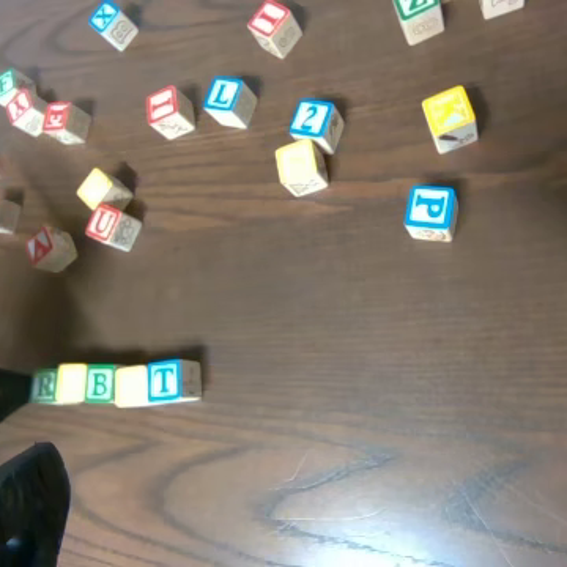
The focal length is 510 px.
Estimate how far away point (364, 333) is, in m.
0.371
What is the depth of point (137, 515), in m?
0.404
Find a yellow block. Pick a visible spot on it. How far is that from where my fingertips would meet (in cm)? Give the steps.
Where the fingertips would meet: pixel (309, 469), depth ≈ 9.5 cm
Yellow block: pixel (449, 115), depth ≈ 35.2 cm
Forward = object depth - fingertip depth = 35.2 - 9.5 = 25.7 cm
Right of the fingertips ≈ 9.6 cm
Down from the fingertips ≈ -14.9 cm
Straight-line distance = sqrt(forward^2 + right^2 + down^2) = sqrt(25.7^2 + 9.6^2 + (-14.9)^2) = 31.2 cm
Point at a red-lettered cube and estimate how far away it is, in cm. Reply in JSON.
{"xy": [114, 227], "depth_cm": 43.9}
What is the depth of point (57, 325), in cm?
47.7
